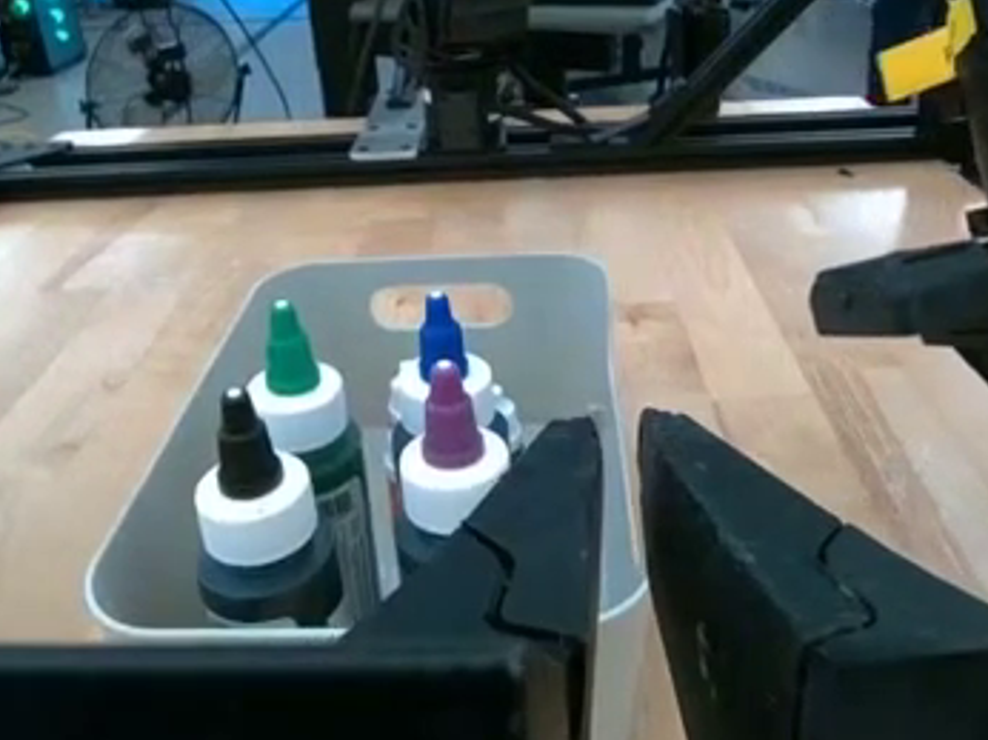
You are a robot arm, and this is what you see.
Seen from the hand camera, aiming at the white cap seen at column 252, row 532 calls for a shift down.
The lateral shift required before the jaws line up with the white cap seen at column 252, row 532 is 7.5 cm to the left.
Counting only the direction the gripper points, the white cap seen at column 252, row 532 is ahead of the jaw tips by 8.9 cm.
